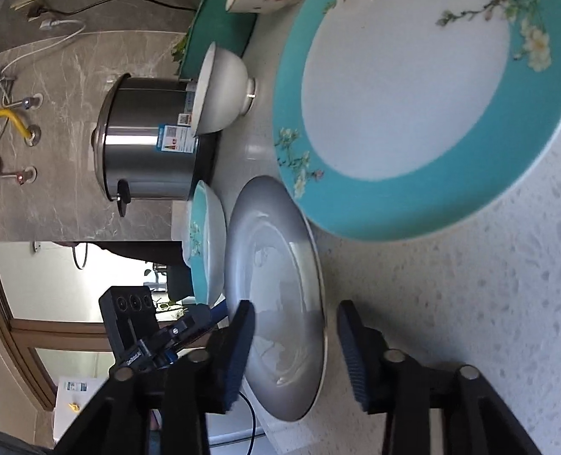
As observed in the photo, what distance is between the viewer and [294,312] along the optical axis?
0.586 ft

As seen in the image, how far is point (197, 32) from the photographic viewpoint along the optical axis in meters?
0.300

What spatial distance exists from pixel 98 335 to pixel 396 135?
184.0 cm

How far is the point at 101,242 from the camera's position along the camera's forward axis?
2.180ft

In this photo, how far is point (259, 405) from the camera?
245 millimetres

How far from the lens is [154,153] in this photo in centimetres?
40.2

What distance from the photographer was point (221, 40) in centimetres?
33.0

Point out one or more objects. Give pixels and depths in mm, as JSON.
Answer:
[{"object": "speckled white counter", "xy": [506, 328], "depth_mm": 58}]

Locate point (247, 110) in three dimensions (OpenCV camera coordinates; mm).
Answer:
(-41, -141, 291)

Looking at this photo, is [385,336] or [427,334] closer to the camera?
[427,334]

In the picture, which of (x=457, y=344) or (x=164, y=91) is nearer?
(x=457, y=344)

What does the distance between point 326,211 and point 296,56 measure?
5.50 inches

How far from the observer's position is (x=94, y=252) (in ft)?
7.850

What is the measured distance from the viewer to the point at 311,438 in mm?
156

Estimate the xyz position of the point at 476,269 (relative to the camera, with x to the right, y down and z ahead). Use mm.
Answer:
(68, 14, 72)

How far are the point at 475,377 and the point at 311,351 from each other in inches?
4.51

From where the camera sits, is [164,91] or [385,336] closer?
[385,336]

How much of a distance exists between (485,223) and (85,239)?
2.787 feet
